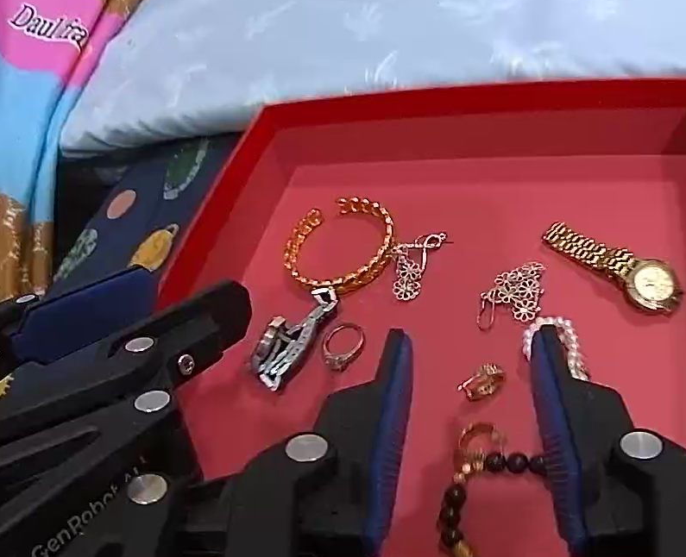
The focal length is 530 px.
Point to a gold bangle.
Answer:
(343,244)

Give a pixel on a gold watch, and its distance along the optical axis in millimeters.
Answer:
(619,270), 198 millimeters

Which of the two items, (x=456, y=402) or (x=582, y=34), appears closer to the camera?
(x=456, y=402)

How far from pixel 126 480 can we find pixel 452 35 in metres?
0.297

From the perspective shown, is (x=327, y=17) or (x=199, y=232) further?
(x=327, y=17)

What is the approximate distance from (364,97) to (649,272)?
0.166 meters

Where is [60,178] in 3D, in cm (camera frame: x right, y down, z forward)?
(-27.0, -8.2, 44.7)

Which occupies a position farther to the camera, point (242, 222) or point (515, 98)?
point (242, 222)

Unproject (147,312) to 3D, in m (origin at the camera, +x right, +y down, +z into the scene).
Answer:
(-0.070, 0.013, 0.180)

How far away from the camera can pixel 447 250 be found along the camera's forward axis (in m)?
0.251

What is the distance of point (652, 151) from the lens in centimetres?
22.9

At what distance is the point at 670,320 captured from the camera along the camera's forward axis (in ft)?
0.609

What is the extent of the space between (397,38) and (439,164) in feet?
0.313

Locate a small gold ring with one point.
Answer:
(483,379)

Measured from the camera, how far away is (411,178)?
0.286m

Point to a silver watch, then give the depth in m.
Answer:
(287, 339), 0.245 m

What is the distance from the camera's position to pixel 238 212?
287 millimetres

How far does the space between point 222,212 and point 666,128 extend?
22.9cm

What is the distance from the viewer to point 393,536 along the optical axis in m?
0.186

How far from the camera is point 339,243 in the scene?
27.9 centimetres

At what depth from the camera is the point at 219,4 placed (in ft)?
1.499

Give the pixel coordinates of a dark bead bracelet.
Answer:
[520, 541]
